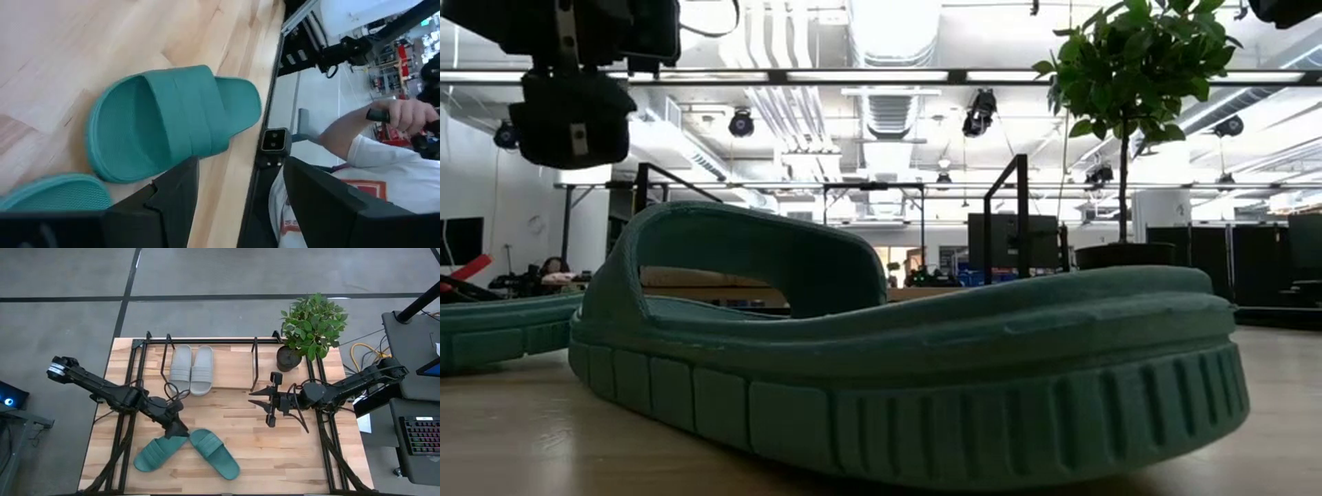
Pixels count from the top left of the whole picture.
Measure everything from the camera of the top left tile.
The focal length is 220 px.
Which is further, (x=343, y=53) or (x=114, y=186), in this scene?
(x=343, y=53)

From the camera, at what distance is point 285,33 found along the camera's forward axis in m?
0.530

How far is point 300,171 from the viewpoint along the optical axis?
0.285 feet

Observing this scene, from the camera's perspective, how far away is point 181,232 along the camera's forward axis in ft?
0.251

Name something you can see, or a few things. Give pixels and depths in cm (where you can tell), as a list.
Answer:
- teal slide (172, 120): 20.6 cm
- person (385, 144)

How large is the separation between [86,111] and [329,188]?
0.203 m

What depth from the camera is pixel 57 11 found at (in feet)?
0.617

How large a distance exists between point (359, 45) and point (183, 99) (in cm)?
65.6

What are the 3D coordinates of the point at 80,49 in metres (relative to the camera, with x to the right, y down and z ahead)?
(-0.128, -0.069, 0.198)

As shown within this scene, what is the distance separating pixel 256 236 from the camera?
37.1cm

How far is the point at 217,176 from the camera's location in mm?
315

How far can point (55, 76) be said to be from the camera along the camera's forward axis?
0.597ft

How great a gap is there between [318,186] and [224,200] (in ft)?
0.858

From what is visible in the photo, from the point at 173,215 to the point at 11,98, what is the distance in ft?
0.571

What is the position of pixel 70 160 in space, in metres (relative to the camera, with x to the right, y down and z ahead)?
(-0.126, 0.028, 0.184)

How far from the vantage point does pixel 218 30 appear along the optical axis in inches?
13.70

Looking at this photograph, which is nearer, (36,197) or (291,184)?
(291,184)

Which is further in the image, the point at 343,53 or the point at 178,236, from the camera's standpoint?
the point at 343,53
